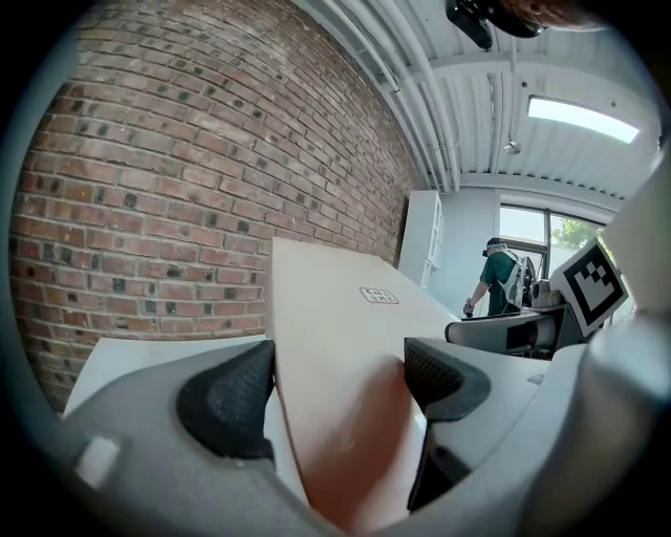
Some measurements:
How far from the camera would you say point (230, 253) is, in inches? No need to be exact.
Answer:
18 in
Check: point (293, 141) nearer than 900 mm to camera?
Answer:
Yep
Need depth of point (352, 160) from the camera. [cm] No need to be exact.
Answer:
80 cm
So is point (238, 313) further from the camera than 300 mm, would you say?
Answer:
Yep
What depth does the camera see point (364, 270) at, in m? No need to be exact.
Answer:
0.16 m
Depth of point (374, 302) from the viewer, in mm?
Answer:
126 mm
